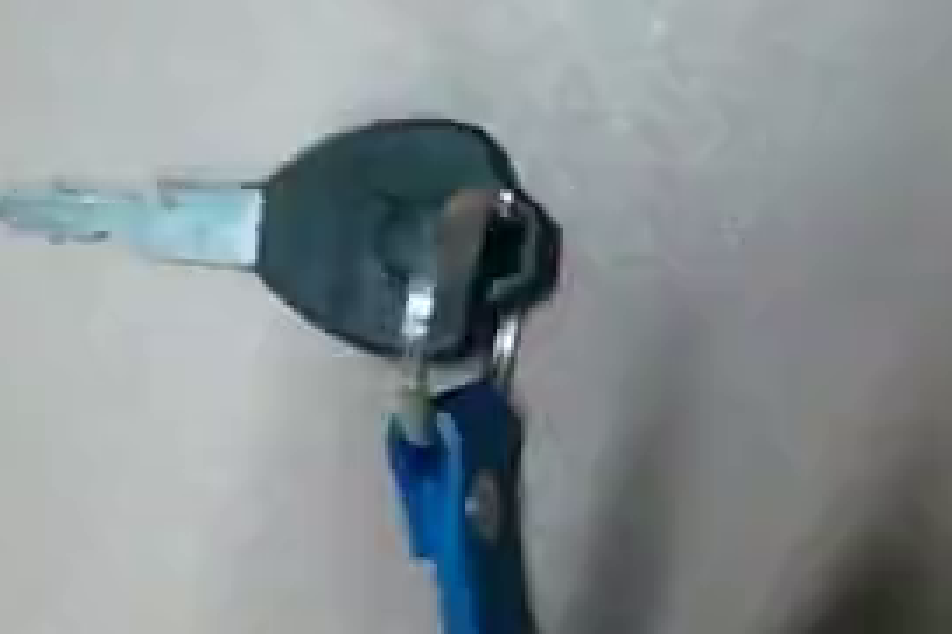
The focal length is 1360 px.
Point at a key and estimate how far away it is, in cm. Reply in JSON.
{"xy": [404, 239], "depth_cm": 15.2}
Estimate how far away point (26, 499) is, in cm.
16.5
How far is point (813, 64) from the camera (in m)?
0.155
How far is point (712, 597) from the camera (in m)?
0.164
